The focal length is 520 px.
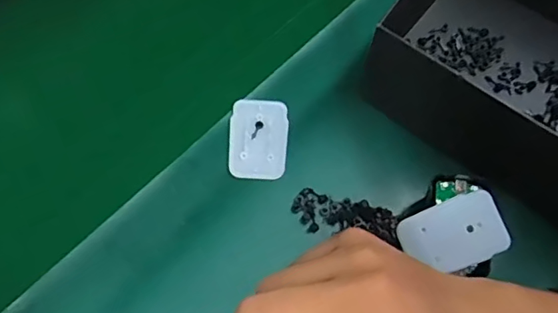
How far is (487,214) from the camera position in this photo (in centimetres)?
35.3

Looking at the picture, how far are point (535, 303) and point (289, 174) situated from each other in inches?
7.29

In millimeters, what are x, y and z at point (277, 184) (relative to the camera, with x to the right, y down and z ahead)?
(-2, 21, 390)

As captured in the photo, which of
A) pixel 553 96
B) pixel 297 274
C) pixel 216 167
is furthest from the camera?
pixel 553 96

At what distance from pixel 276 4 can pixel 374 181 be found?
21.2cm

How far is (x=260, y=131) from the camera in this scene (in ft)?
1.34

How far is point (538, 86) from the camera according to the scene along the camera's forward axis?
44.4cm

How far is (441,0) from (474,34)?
0.145 feet

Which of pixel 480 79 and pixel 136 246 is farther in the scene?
pixel 480 79

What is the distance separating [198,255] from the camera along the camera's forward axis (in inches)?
14.41

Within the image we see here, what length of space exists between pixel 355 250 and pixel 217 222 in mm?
164

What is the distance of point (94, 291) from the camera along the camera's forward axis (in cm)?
35.0

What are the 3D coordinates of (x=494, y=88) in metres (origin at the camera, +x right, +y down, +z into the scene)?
(0.181, -0.058, 0.440)

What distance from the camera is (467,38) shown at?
1.515 feet

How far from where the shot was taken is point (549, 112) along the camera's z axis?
433 mm

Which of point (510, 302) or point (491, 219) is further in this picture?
point (491, 219)

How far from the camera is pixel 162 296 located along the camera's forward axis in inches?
13.85

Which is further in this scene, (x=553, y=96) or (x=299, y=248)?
(x=553, y=96)

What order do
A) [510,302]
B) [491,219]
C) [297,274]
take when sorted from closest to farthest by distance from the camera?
[297,274]
[510,302]
[491,219]

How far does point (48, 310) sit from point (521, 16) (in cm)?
47.3

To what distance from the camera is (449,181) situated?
0.36 m

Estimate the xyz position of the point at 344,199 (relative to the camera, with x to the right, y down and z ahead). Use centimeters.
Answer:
(4.8, 3.1, 38.8)

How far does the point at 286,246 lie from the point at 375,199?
0.08 metres
